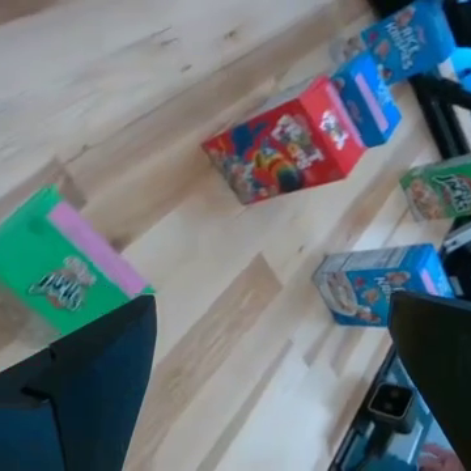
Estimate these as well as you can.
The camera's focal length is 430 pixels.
Of the small red box at (295, 149) and the blue box at (357, 276), which is a longer way from the camera? Reply in plain English. Answer: The farther one is the blue box.
How far should the jaws open to grab the small red box at (295, 149)? Give it in millimeters. Reply in plain English. Answer: 75 millimeters or so.
camera to the green cereal box at (457, 187) distance pls
Give it in millimeters. Reply in plain English. Answer: I'd say 584 millimeters.
